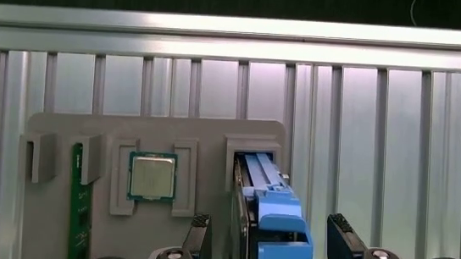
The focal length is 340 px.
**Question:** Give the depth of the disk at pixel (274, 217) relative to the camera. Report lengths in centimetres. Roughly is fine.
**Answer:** approximately 12 cm

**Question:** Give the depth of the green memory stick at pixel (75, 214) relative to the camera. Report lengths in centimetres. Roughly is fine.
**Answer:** approximately 24 cm

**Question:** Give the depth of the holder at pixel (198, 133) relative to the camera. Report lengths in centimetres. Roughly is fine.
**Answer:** approximately 27 cm

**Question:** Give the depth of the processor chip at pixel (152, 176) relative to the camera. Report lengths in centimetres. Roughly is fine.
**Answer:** approximately 26 cm

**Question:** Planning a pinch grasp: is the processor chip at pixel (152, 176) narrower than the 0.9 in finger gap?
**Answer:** no

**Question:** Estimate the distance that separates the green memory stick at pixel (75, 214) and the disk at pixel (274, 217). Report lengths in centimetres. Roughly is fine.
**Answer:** approximately 19 cm

